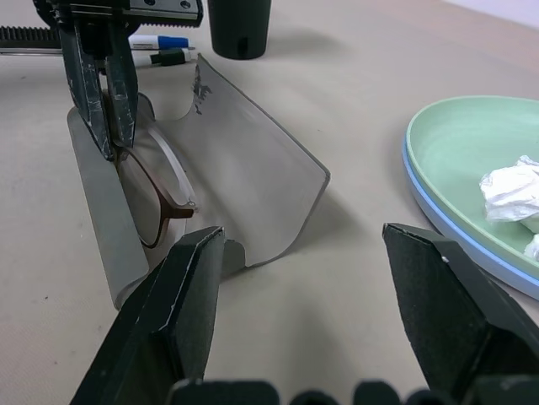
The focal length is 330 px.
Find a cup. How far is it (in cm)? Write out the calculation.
Pixel: (240, 25)
Edges: (210, 30), (267, 30)
Span in the image = 267 - 210 = 57 px
True span ~ 5.0 cm
Distance = focal length * true span / span in the image = 330 * 5.0 / 57 = 28.9 cm
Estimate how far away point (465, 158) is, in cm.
21.2
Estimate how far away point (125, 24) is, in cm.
18.3
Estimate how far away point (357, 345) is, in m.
0.121
